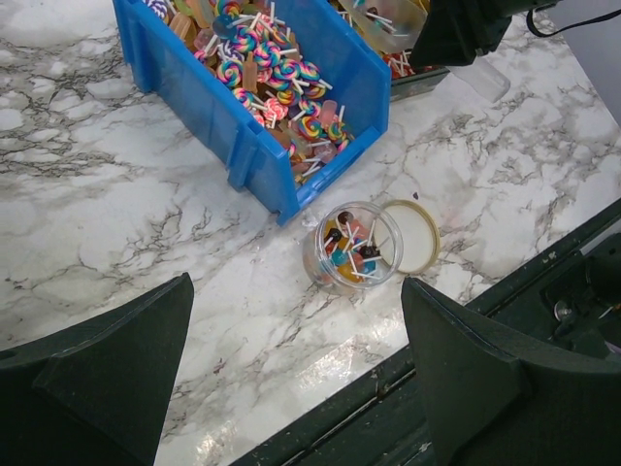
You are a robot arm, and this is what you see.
fingertip-to-jar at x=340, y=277 lateral offset: Right: 3 cm.
lens-to-jar distance: 33 cm.
TCP lateral offset to the blue bin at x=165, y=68: Left: 12 cm.
